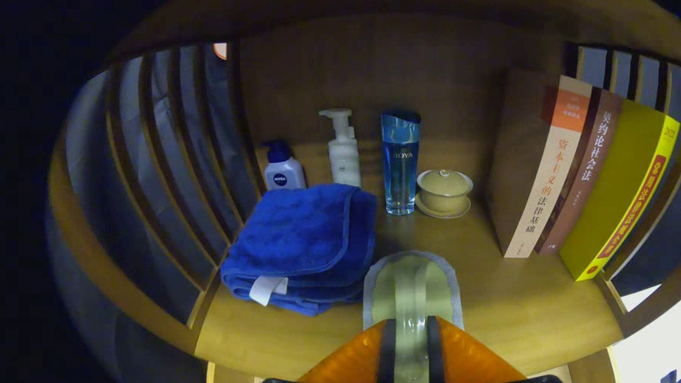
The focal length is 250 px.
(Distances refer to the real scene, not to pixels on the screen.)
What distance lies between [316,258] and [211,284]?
0.183 metres

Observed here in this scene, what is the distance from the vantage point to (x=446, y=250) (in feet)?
1.059

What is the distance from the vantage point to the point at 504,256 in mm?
288

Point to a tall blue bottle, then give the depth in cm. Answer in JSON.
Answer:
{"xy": [401, 162], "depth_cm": 35.5}

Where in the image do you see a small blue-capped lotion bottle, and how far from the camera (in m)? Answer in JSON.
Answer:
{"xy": [283, 167], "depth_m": 0.414}

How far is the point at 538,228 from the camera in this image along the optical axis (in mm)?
247

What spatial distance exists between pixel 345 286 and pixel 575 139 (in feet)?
1.016

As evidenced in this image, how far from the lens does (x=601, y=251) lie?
0.174 metres

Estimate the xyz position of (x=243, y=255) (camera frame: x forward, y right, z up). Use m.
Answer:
(0.290, -0.125, -0.085)

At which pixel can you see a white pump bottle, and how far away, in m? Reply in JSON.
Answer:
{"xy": [343, 150], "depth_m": 0.382}

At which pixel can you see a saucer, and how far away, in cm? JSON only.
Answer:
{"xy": [444, 213], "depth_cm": 37.3}

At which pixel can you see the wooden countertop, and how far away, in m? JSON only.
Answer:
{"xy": [524, 305], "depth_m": 0.212}

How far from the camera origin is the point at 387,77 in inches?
13.61

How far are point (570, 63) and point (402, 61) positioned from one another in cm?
30.0

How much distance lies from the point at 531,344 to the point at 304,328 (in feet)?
0.859

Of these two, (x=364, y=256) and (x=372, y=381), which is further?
(x=364, y=256)

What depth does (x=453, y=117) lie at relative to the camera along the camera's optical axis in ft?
1.191

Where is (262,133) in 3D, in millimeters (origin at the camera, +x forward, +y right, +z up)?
(431, -145, 119)

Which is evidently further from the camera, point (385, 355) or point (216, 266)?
point (216, 266)

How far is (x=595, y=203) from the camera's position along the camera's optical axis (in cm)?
19.2

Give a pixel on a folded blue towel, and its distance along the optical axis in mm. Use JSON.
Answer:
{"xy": [304, 245], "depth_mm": 281}

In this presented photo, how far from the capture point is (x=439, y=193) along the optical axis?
13.68 inches

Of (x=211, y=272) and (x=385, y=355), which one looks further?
(x=211, y=272)
